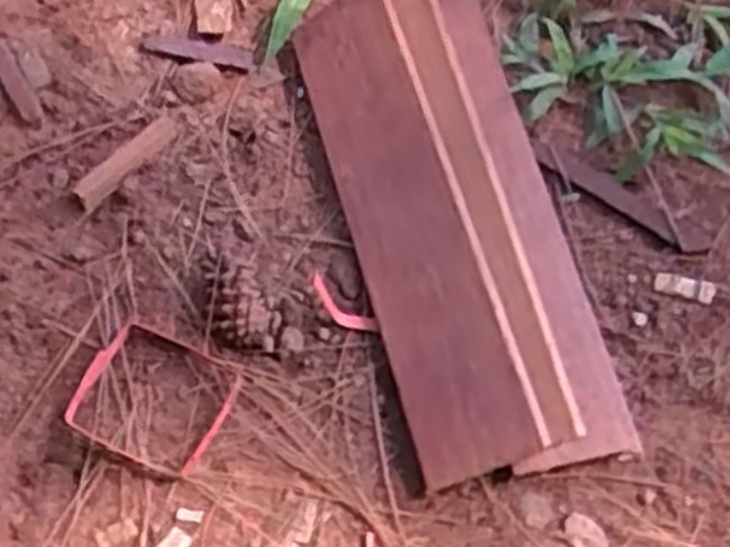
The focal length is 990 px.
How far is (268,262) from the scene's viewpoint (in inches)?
21.83

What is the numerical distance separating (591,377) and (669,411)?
0.152 feet

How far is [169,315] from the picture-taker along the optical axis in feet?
1.73

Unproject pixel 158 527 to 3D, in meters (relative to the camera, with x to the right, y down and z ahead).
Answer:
(-0.101, 0.124, 0.478)

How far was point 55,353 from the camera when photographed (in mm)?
525

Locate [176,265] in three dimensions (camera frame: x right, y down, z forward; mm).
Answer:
(-105, -4, 546)

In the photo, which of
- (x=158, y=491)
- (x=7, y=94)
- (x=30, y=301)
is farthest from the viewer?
(x=7, y=94)

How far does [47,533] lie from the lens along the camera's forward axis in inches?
18.89

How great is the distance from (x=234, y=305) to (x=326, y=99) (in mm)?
144

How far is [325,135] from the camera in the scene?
57.5 cm

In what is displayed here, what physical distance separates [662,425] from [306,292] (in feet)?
0.65

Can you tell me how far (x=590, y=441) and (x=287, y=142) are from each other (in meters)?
0.25

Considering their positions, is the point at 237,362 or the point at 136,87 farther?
the point at 136,87

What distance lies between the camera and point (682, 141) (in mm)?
559

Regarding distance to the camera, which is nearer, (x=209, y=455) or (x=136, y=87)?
(x=209, y=455)

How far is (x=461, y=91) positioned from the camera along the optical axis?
562mm

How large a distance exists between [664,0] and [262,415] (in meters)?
0.36

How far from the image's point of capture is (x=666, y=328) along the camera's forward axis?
534 millimetres

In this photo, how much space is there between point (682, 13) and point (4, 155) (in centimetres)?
42.4

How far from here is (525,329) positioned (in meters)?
0.49

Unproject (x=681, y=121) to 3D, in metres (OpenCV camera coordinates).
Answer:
(0.175, -0.084, 0.558)

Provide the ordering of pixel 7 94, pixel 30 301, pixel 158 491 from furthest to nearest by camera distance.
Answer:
pixel 7 94
pixel 30 301
pixel 158 491

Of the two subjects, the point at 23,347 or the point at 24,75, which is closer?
the point at 23,347
